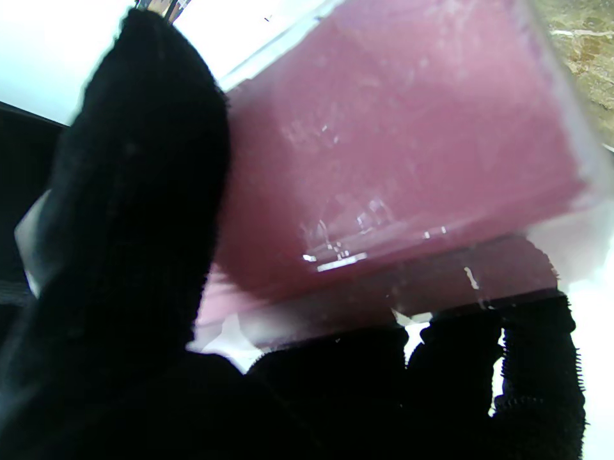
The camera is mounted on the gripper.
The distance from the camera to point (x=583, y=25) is 8.6 inches.
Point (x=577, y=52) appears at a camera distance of 10.1 inches.
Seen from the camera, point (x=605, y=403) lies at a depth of 15.2 inches.
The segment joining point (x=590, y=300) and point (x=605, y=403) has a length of 4.9 inches.
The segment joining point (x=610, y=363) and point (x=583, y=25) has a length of 15.7 inches.
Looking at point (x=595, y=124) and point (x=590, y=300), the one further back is point (x=590, y=300).
